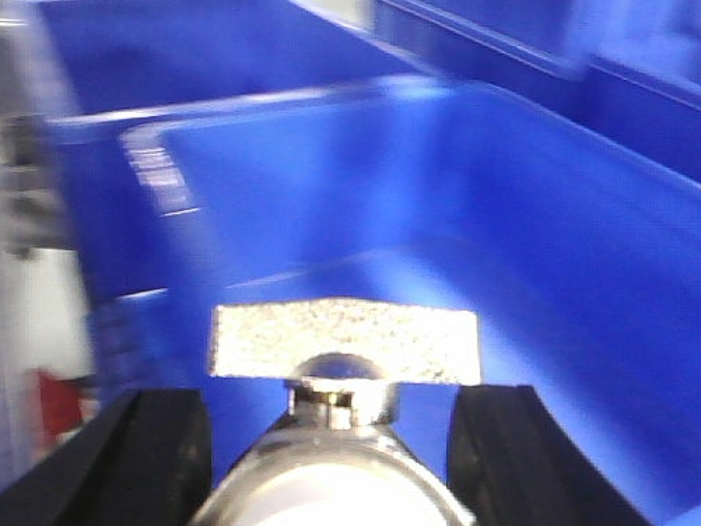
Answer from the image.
Find the depth of the silver valve at x=342, y=488. -> 9.4 centimetres
Depth reading at the open blue box at x=556, y=294? -> 60.1 centimetres
How far away from the viewer does the spot at x=135, y=179 sit? -> 52.9 centimetres
For this image, determine the depth of the spot at x=620, y=218. -> 52.6 centimetres
Please report the distance between the lens and the spot at x=337, y=230. -> 64.1 centimetres
In this picture, how far from the camera is the spot at x=357, y=104? -> 58.7 centimetres
Tell me by how much the spot at x=503, y=38 is farther from the camera than the spot at x=374, y=246. -> 12.4 centimetres
